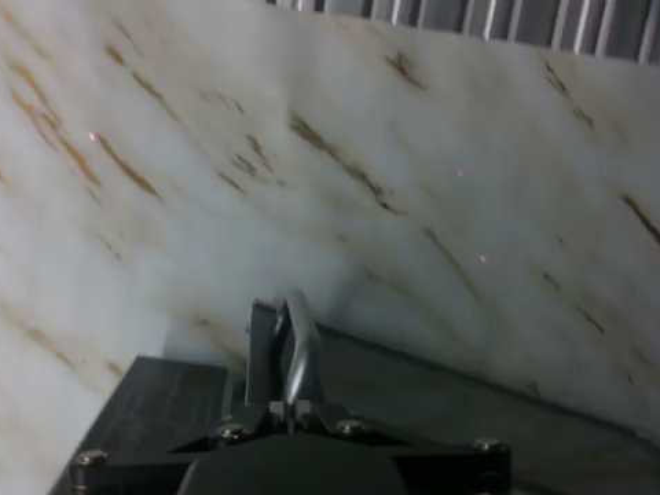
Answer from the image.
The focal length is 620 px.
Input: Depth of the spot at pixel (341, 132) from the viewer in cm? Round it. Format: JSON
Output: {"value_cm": 52}
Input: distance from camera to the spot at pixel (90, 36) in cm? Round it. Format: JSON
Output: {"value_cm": 49}
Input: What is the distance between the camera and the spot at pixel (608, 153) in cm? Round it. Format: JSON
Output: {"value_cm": 54}
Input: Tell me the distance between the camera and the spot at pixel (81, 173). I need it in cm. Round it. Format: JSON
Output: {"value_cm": 51}
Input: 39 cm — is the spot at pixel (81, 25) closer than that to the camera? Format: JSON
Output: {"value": false}
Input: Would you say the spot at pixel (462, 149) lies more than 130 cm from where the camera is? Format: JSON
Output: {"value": false}
